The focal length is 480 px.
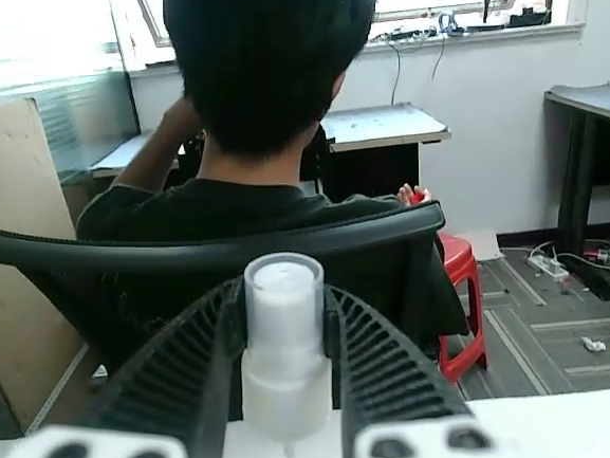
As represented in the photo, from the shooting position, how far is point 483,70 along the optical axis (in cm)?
184.9

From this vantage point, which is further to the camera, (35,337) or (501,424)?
(35,337)

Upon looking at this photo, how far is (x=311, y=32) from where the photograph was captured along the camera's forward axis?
428mm

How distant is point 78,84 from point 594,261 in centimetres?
200.1

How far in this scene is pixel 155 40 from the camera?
6.427 ft

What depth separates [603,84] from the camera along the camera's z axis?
1857mm

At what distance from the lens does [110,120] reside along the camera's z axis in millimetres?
1728

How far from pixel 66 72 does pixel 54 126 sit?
193 millimetres

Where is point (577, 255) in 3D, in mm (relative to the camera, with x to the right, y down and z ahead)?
(1099, 107, 1905)

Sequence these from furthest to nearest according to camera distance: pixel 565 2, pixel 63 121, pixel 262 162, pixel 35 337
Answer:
1. pixel 565 2
2. pixel 63 121
3. pixel 35 337
4. pixel 262 162

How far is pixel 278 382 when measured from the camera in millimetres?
134

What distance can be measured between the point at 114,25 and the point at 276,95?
1.647 metres

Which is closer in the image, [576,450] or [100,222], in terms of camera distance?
[576,450]

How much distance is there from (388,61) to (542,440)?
1656mm

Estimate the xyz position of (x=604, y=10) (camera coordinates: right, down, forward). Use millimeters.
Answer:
(1125, -823, 1763)

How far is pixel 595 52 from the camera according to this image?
5.962 ft

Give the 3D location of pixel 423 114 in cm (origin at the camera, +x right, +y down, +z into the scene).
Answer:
(42.6, -41.0, 170.4)

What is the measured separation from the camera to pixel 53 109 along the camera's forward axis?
137.8cm

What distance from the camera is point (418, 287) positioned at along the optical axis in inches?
21.65

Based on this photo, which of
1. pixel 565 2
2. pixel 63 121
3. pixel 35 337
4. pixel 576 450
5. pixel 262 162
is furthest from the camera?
pixel 565 2

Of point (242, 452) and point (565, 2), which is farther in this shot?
point (565, 2)

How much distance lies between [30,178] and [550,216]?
194.9 cm

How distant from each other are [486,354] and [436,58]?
3.634ft
